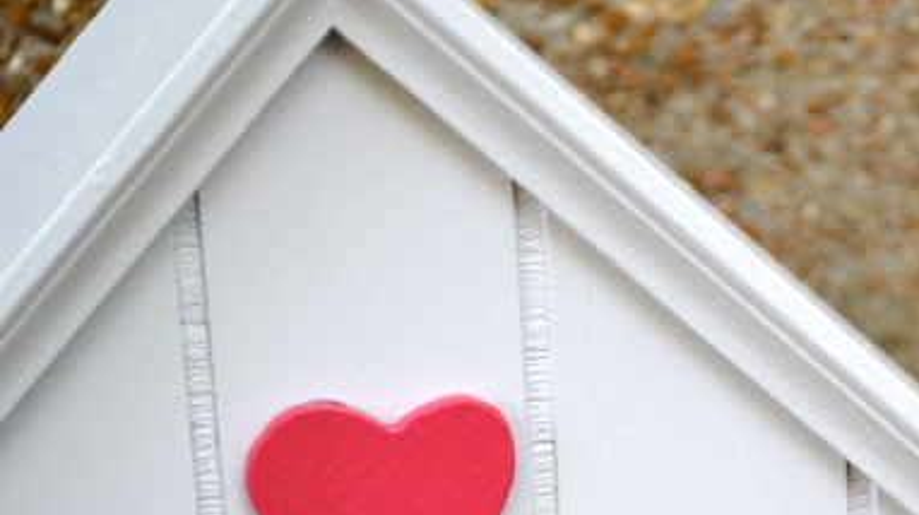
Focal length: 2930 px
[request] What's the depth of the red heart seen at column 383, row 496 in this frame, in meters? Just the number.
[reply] 1.066
